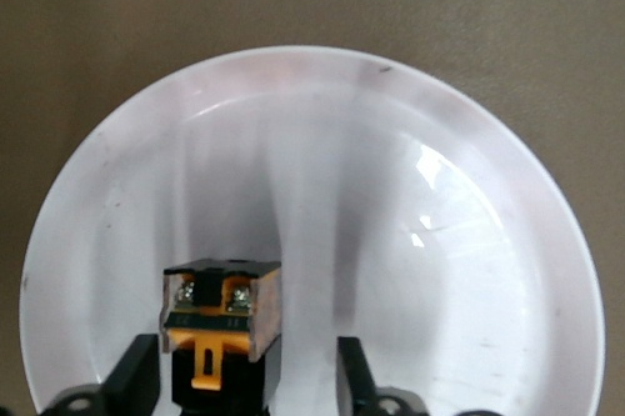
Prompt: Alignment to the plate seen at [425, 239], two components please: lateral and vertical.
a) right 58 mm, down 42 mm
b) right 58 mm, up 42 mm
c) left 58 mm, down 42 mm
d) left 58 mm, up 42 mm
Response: b)

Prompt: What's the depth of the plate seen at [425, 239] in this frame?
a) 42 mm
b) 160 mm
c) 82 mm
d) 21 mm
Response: b)

